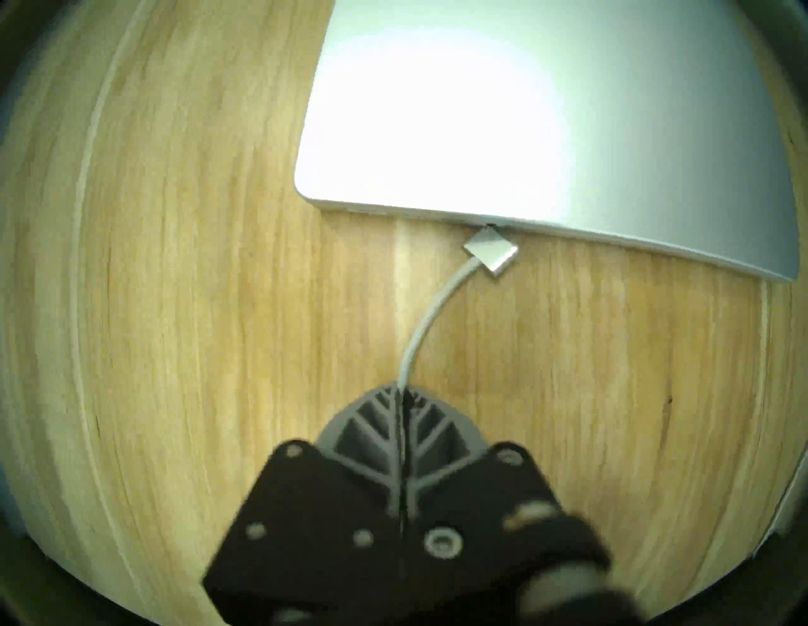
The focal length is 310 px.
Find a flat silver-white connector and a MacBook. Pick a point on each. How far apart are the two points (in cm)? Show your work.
Flat silver-white connector: at (490, 252), depth: about 11.0 cm
MacBook: at (503, 122), depth: about 10.0 cm
Offset across the image: about 4.5 cm
Depth offset = 11.0 - 10.0 = 1.0 cm
Total distance = sqrt(offset across the image^2 + depth offset^2) = sqrt(4.5^2 + 1.0^2) = 4.6 cm
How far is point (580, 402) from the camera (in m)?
0.112
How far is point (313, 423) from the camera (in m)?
0.126
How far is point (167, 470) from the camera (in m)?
0.137
